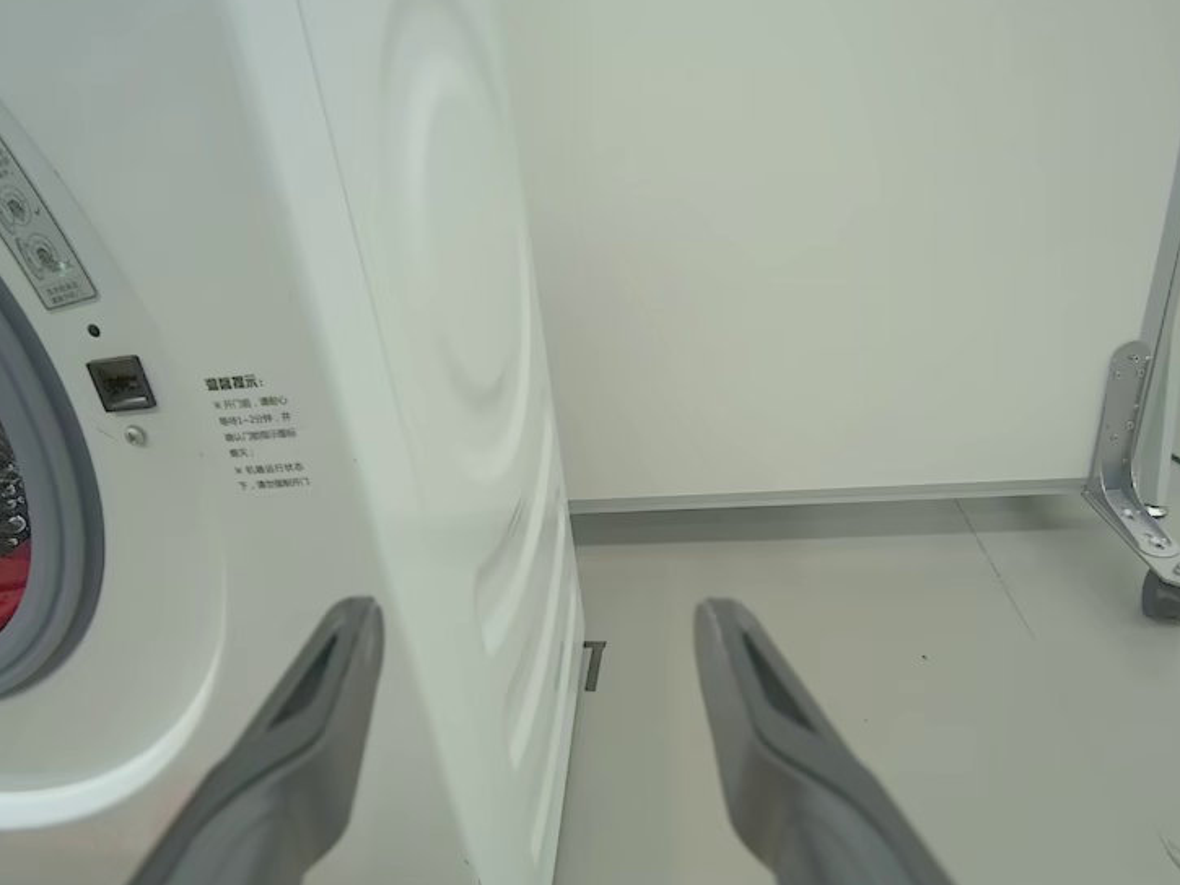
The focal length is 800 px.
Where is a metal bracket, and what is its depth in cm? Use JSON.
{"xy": [1112, 487], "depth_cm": 83.7}
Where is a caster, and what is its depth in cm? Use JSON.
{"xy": [1169, 601], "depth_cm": 72.7}
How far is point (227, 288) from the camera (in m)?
0.258
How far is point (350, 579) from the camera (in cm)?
31.4
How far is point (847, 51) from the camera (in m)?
0.668
